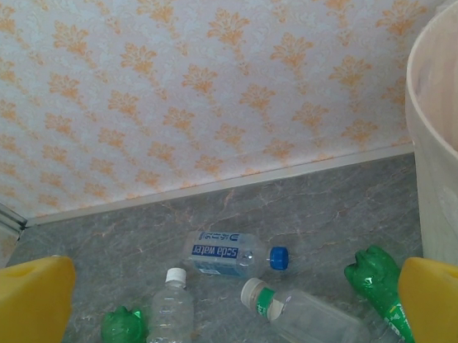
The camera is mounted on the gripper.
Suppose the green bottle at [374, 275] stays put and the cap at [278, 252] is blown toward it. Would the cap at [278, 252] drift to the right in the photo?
Yes.
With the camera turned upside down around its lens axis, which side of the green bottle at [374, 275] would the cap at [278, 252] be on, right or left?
Right.
